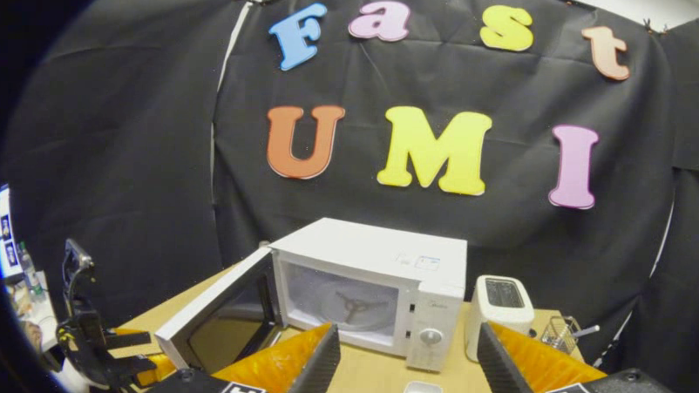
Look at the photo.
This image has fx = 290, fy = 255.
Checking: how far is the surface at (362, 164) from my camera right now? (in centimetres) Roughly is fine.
93 cm
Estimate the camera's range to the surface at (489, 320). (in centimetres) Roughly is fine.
44 cm
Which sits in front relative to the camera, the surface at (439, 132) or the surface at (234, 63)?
The surface at (439, 132)
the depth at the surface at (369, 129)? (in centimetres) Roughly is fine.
92 cm
